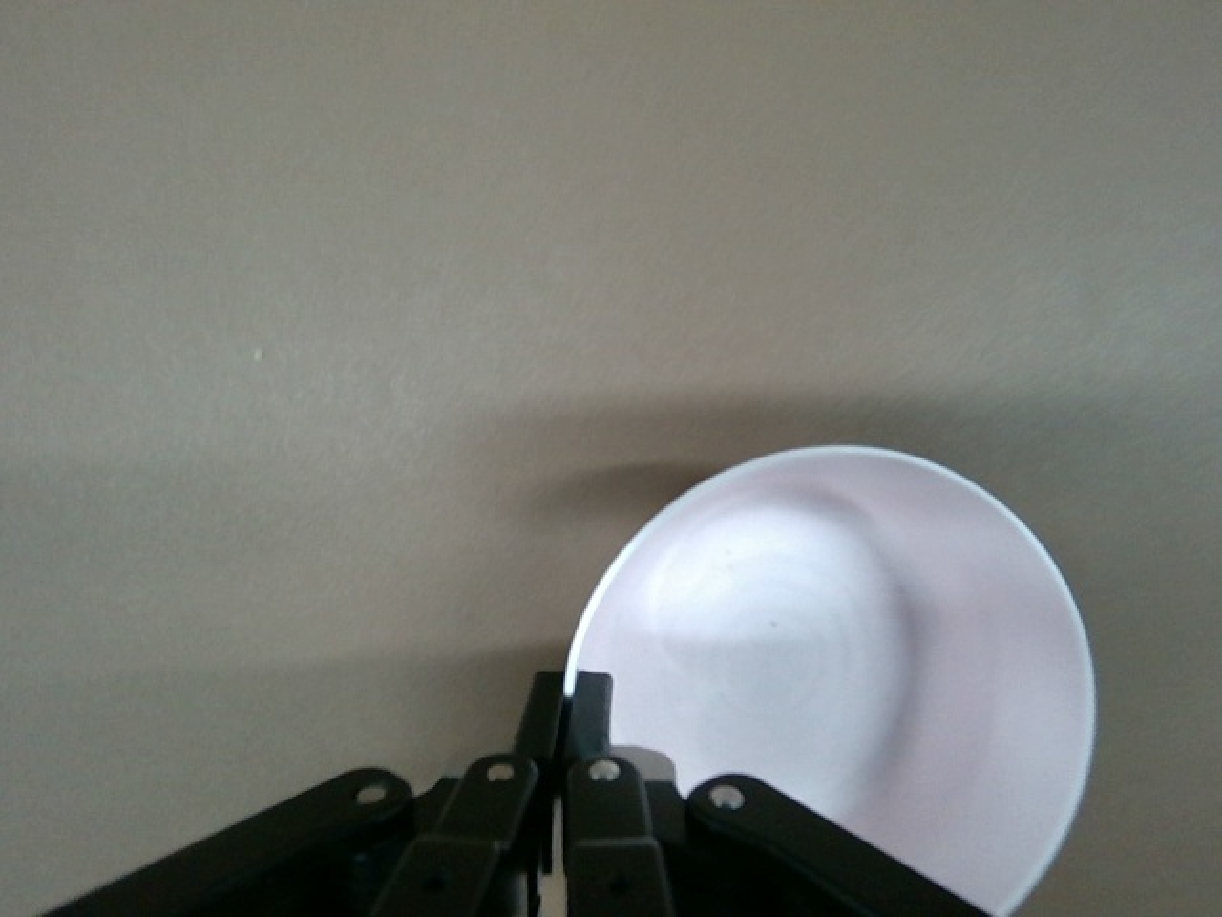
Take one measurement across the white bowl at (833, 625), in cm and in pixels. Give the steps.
Real span ≈ 10.7 cm
Opposite edges: (621, 553), (1092, 739)
Span in pixels = √((1092 − 621)² + (739 − 553)²) = 506 px
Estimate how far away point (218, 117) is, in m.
0.194
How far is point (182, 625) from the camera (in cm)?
19.9
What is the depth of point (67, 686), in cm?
19.8
